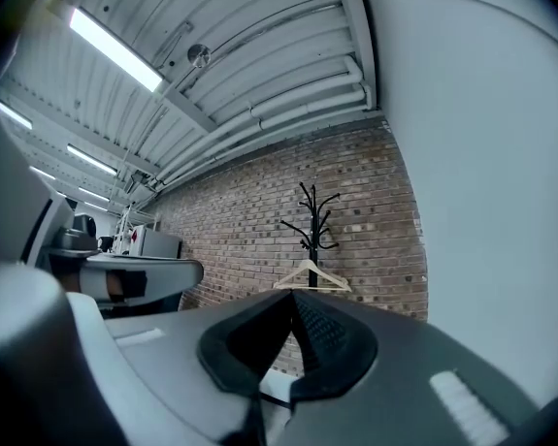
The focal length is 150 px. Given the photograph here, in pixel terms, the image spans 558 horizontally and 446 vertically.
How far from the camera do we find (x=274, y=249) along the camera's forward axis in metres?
1.156

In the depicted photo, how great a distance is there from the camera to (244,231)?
1363mm

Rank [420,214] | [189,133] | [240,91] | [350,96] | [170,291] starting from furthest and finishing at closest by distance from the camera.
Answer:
[189,133] > [240,91] > [350,96] > [420,214] > [170,291]

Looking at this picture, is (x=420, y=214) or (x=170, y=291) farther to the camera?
(x=420, y=214)

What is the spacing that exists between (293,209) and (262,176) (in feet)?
1.752

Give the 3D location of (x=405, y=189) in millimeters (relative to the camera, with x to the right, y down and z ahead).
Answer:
(846, -226, 774)

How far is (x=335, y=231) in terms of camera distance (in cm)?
95.6

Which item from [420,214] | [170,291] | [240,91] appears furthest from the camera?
[240,91]

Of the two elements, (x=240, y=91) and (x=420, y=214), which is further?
(x=240, y=91)

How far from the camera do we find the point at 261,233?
125.9 centimetres

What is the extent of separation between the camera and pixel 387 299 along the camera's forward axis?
2.250 ft

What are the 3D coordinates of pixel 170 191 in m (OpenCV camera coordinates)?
(-2.316, -0.652, 2.741)

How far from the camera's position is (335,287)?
863mm

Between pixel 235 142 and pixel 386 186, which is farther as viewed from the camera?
pixel 235 142

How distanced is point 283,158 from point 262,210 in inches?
22.15

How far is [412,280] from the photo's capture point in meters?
0.636

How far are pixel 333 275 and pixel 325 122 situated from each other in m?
1.404

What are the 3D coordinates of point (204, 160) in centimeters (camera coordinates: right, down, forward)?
(-103.1, -84.5, 182.2)

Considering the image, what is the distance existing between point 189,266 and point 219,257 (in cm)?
144.0

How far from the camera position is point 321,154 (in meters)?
1.172

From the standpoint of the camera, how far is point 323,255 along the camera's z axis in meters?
0.954

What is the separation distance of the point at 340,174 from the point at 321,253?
62.3cm

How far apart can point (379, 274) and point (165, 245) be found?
7.477ft
